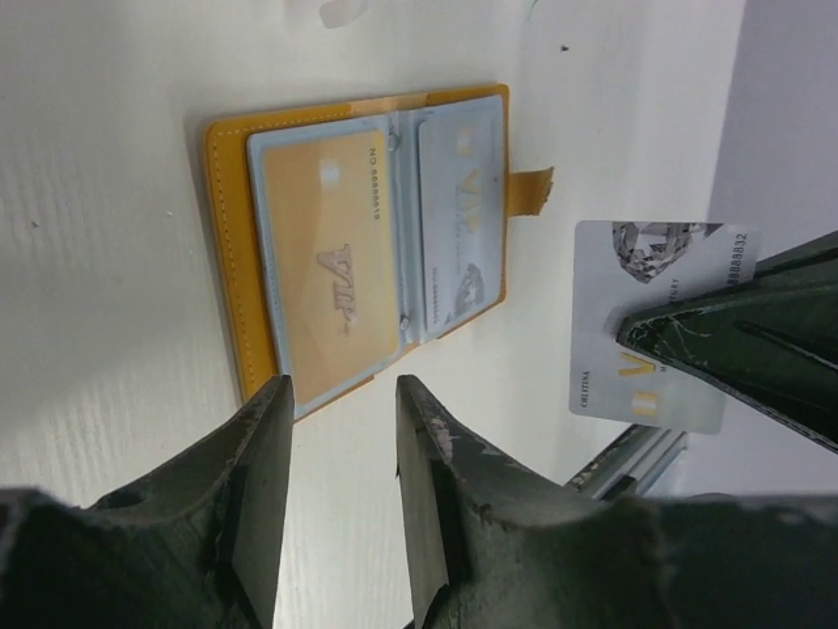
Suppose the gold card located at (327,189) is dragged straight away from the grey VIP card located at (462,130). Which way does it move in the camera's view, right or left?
left
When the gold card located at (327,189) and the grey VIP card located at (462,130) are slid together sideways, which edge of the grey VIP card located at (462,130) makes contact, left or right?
left
